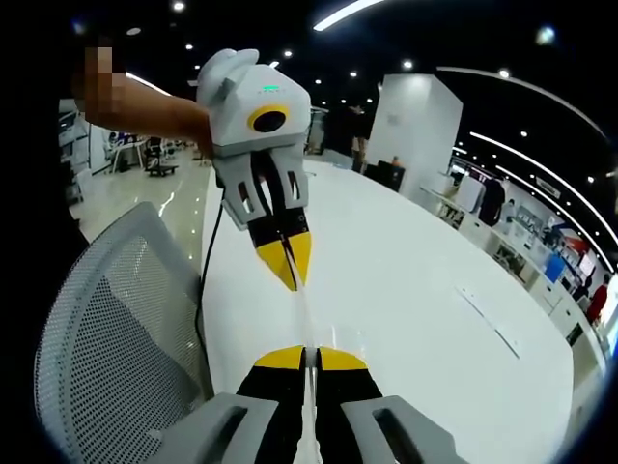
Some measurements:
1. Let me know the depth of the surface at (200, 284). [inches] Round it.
It's about 12 in away.
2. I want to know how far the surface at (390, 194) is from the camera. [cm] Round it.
It's about 123 cm away.
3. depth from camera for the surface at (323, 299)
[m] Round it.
0.34 m.
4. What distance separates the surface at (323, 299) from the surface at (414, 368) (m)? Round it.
approx 0.19 m
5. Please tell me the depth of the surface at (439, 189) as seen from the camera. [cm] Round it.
I'd estimate 209 cm.
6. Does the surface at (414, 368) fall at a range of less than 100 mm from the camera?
no
